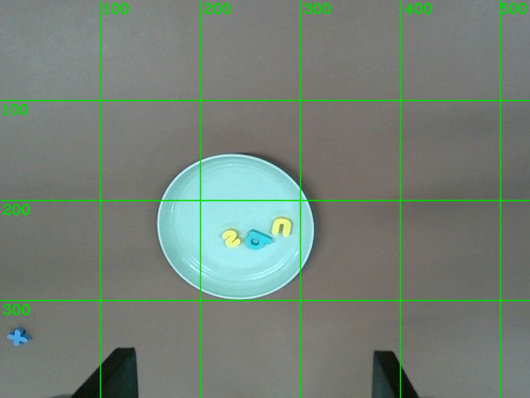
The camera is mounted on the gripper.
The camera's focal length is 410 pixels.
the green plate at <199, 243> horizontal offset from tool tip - 10.0 cm to the left
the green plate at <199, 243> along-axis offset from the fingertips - 38.0 cm
